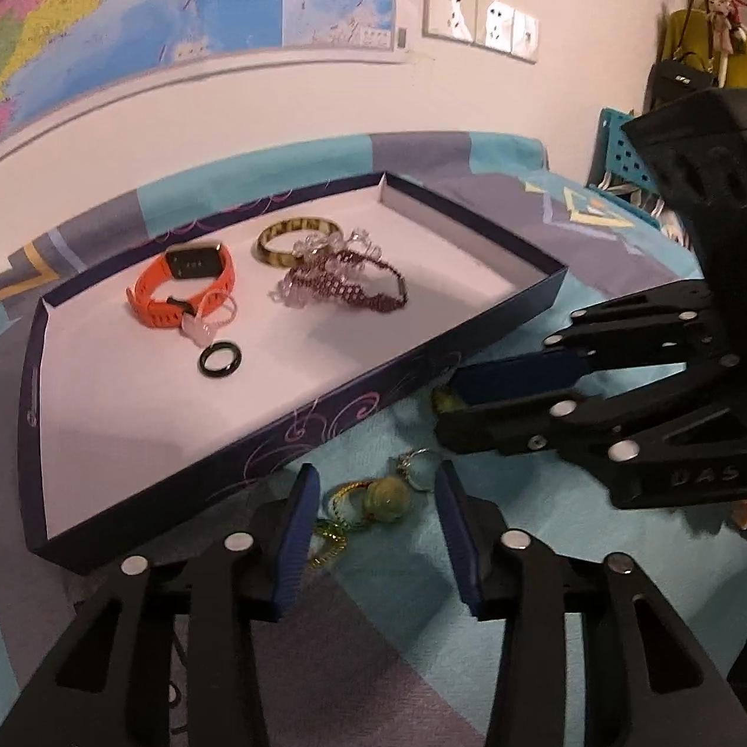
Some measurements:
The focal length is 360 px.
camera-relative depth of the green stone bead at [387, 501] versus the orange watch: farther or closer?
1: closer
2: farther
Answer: 1
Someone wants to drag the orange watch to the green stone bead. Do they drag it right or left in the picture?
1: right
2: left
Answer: 1
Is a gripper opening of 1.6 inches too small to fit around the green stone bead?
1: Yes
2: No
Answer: 2
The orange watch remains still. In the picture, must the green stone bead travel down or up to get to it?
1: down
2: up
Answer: 2
